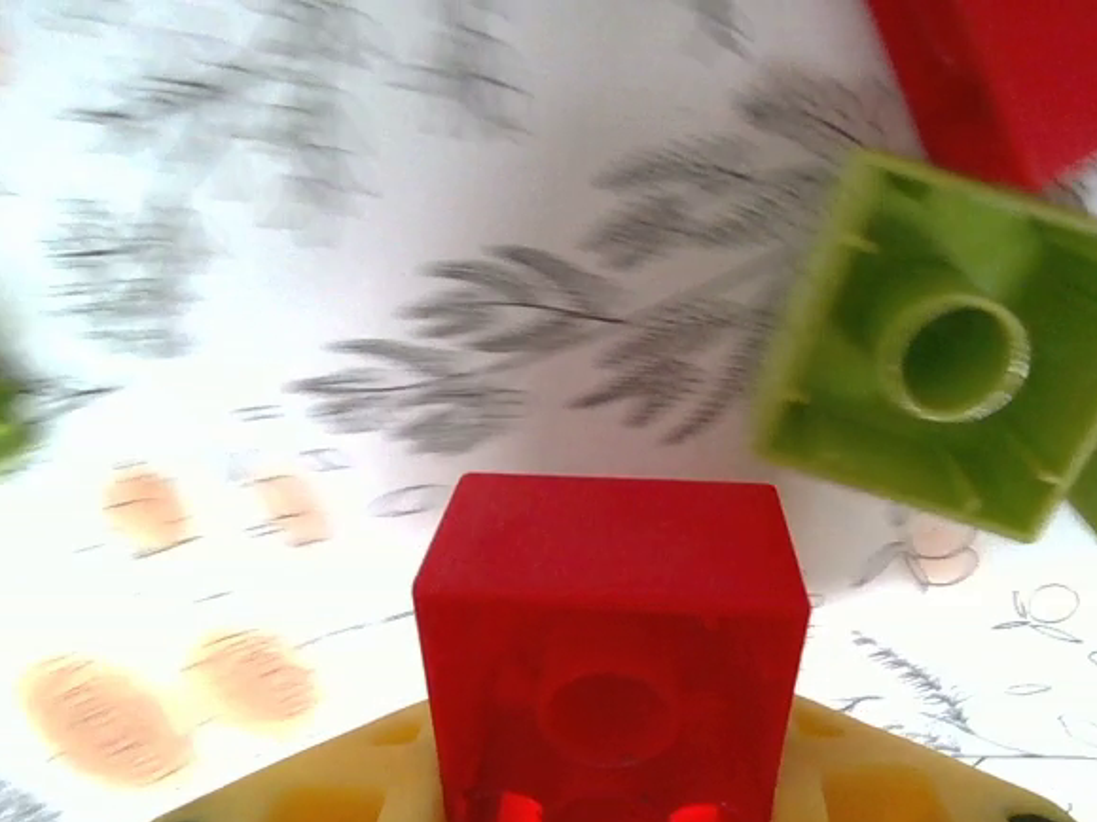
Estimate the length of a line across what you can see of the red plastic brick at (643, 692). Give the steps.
Actual span ≈ 3.0 cm
Edge pixels: (429, 692), (792, 692)
Span in the image = 792 - 429 = 363 px
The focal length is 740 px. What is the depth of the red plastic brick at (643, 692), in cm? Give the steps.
Distance from the camera = focal length · actual span / span in the image = 740 · 3.0 / 363 = 6.1 cm
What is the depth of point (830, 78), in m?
0.083
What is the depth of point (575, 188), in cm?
9.2
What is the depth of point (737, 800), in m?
0.066
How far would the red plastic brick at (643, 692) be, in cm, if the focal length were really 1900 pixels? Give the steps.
Distance from the camera = focal length · actual span / span in the image = 1900 · 3.0 / 363 = 15.7 cm
